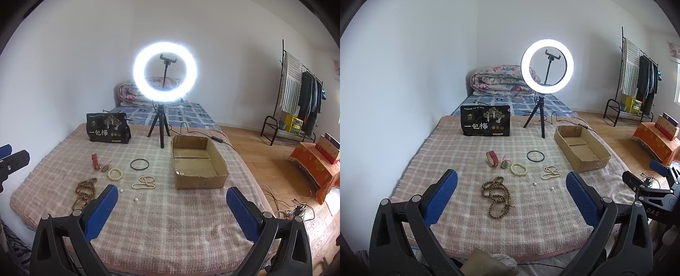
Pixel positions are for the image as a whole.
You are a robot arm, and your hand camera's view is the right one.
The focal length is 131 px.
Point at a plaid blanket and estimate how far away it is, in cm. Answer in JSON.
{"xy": [467, 153], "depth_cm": 50.7}
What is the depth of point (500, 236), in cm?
24.1
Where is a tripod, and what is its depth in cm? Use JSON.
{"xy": [541, 104], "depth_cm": 62.1}
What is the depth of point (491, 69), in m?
1.230
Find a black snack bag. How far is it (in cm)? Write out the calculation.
Location: (485, 123)
Opposite edges: (485, 105), (485, 136)
Span in the image = 136 - 105 = 31 px
Actual span ≈ 14.5 cm
Distance = focal length * actual span / span in the image = 131 * 14.5 / 31 = 61.3 cm
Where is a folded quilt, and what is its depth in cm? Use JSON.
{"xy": [501, 81], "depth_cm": 130.2}
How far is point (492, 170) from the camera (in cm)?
43.8
